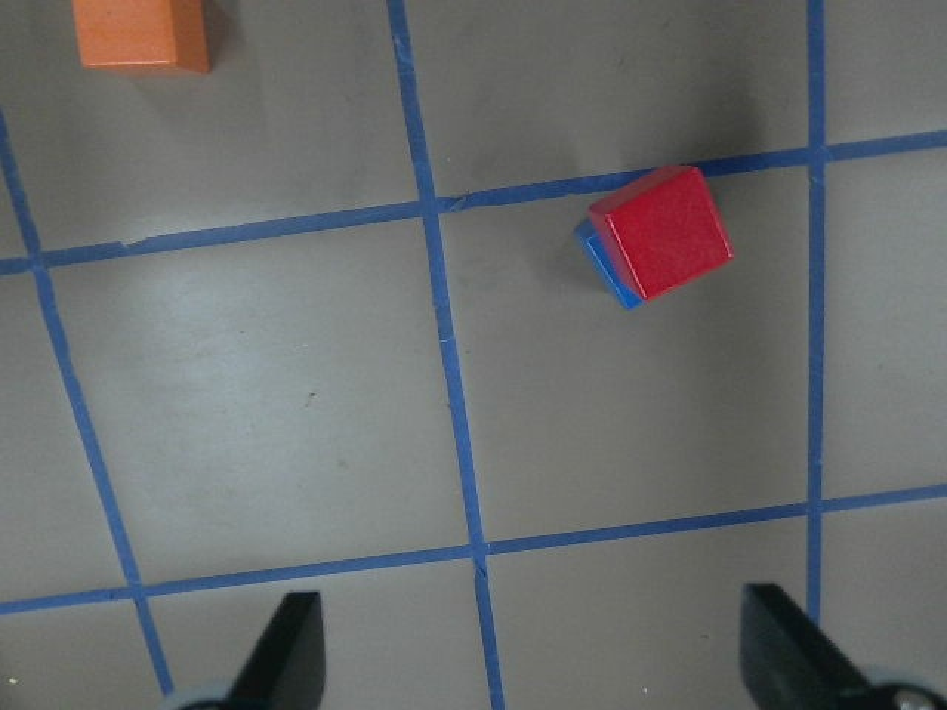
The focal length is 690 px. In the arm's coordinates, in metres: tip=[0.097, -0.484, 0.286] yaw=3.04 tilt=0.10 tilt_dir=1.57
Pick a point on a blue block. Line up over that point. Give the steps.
Blue block: pixel (586, 235)
Spot straight below the gripper: (490, 349)
Error right in the picture ≈ 0.054 m
Error up in the picture ≈ 0.073 m
Picture right, in the arm's axes = (cos(yaw), sin(yaw)) = (cos(3.04), sin(3.04)) = (-0.995, 0.101)
Picture up, in the arm's axes = (-sin(yaw), cos(yaw)) = (-0.101, -0.995)
Move = error right × picture right + error up × picture up = 0.054 × (-0.995, 0.101) + 0.073 × (-0.101, -0.995) = (-0.061, -0.067) m
New position = tip + move = (0.097, -0.484) + (-0.061, -0.067) = (0.036, -0.551) m
Length of the move = √((-0.061)² + (-0.067)²) = 0.091 m
Already lined up (within 0.02 m)? 0.091 ≥ 0.02, so no
